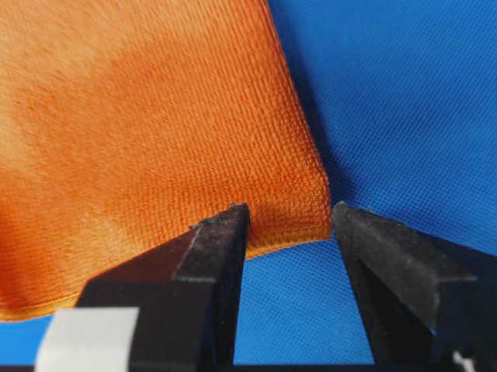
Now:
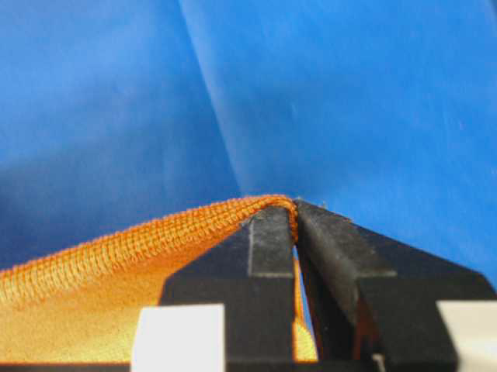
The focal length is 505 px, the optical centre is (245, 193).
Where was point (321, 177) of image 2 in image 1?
out of view
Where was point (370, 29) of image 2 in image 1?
out of view
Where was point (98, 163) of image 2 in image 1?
out of view
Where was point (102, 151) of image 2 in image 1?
out of view
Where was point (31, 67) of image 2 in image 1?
out of view
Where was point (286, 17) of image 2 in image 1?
out of view
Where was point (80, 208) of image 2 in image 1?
out of view
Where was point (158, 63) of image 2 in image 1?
out of view
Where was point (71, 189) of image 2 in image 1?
out of view
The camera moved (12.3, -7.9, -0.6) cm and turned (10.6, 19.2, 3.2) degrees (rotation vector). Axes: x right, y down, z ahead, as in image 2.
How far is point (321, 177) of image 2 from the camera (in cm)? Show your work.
In image 1: out of view, so can't triangulate
Depth by eye ≈ 26.0 cm
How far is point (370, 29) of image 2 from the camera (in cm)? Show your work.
In image 1: out of view, so can't triangulate
Depth by eye ≈ 28.2 cm
